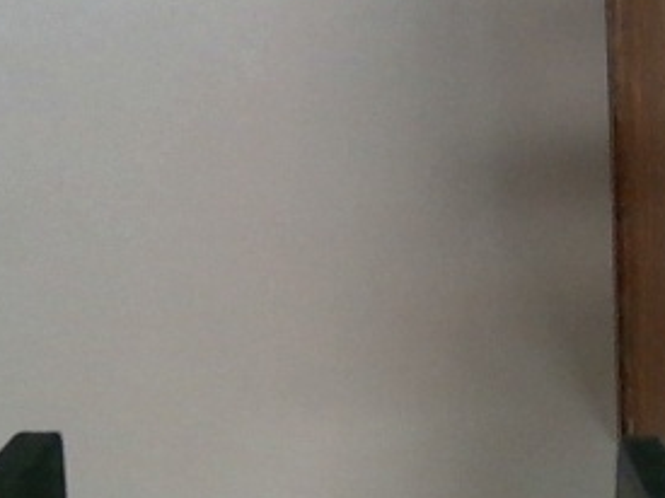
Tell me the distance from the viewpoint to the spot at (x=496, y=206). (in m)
0.582 meters.
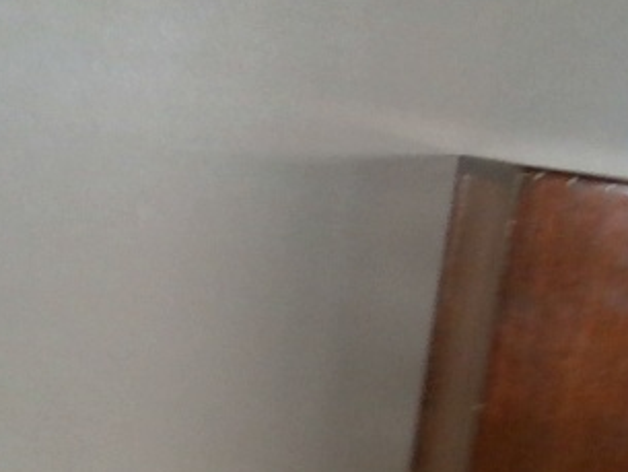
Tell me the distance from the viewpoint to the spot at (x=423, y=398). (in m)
0.583 meters.
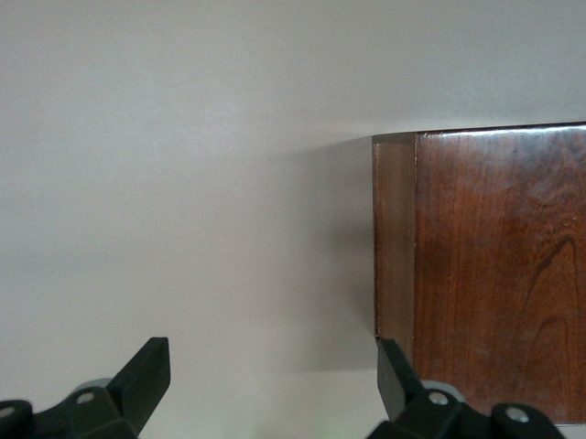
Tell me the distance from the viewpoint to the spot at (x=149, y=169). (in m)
0.563 meters.
